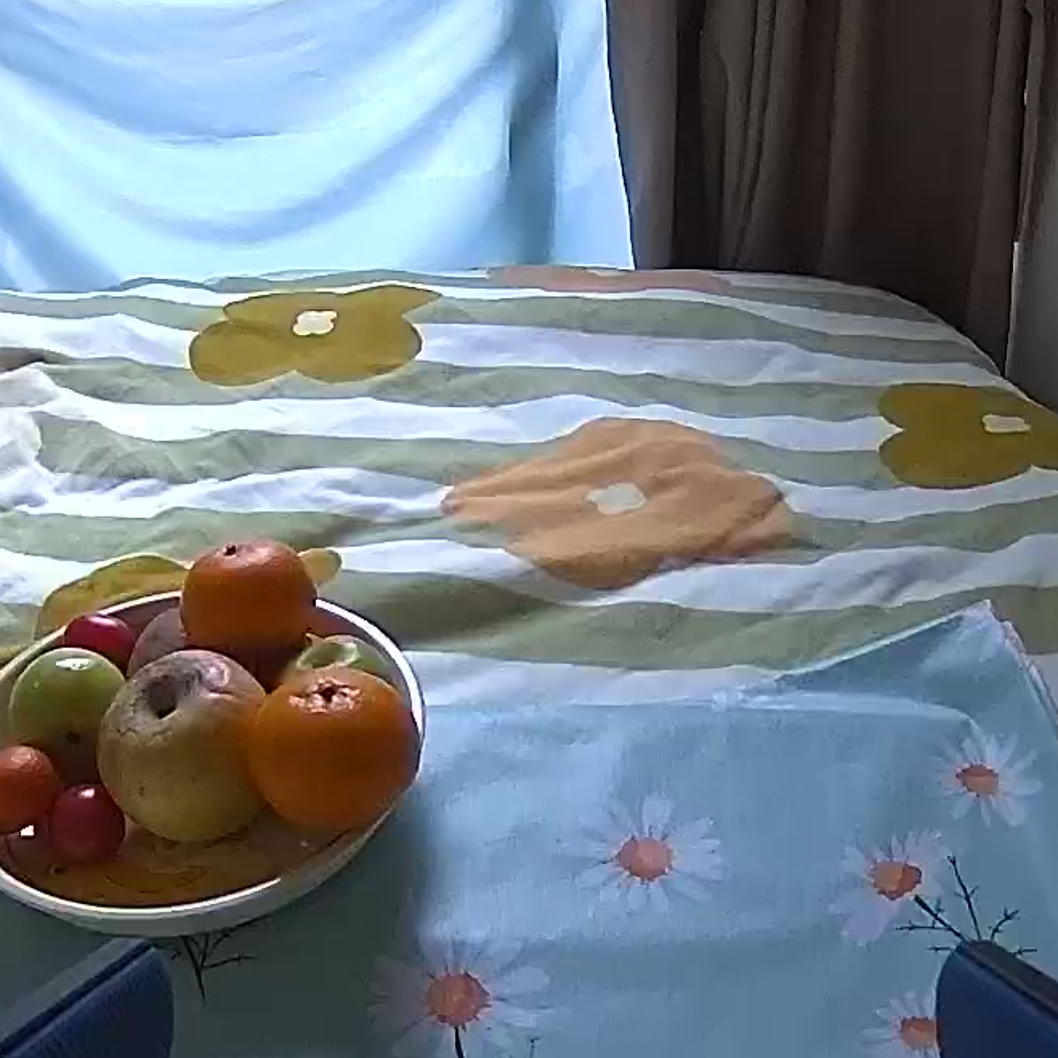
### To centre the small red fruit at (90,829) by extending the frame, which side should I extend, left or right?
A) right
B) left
B

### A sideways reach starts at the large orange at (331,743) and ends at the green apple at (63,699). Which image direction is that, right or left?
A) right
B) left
B

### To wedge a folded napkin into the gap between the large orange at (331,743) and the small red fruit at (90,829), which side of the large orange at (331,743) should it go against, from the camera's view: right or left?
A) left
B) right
A

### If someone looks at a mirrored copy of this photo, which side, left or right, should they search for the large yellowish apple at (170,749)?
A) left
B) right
B

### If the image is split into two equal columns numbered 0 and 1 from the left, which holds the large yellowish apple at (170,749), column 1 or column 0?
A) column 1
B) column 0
B

